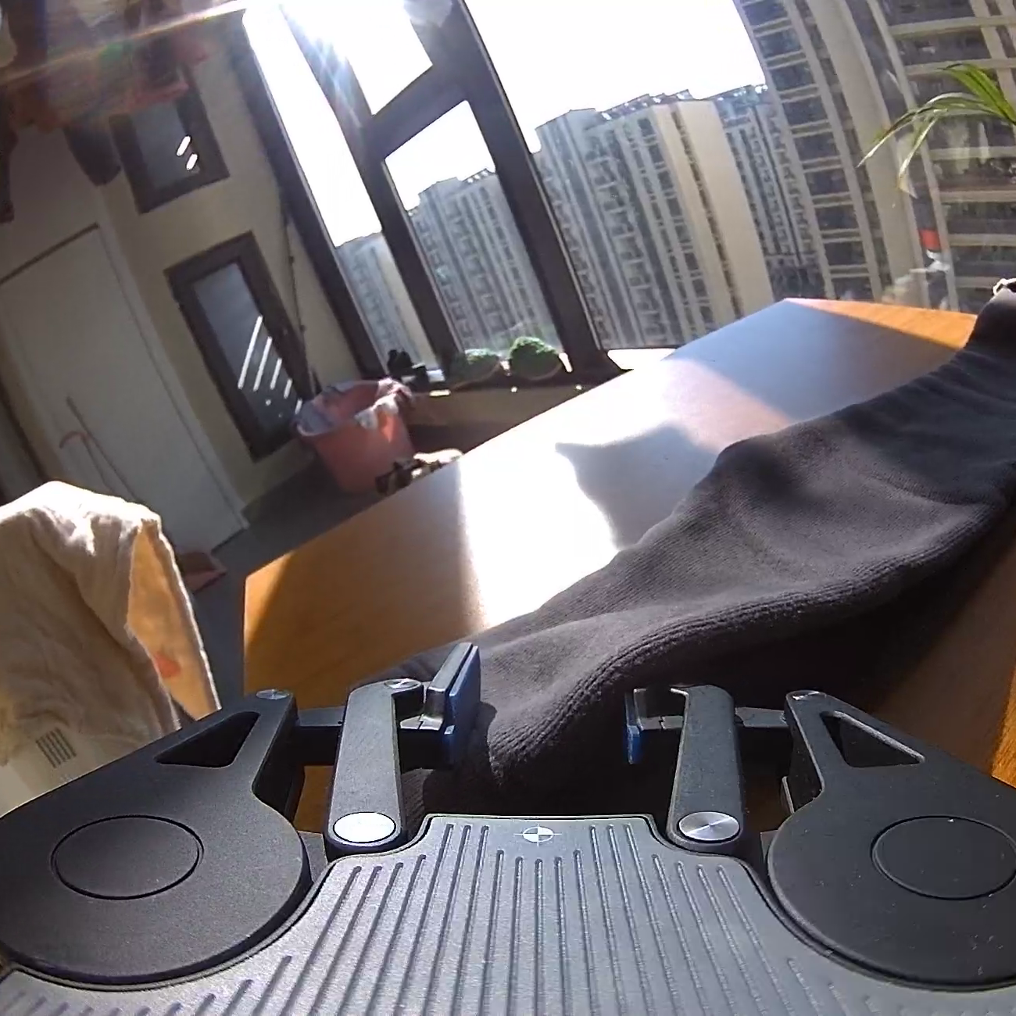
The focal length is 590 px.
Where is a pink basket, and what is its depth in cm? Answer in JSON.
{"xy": [353, 424], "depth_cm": 203.3}
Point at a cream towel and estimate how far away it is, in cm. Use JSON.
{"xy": [49, 605], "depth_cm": 26.2}
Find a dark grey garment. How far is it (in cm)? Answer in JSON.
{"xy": [827, 545], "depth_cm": 19.4}
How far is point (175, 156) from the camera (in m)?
1.88
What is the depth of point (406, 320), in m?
2.33
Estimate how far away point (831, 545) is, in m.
0.19
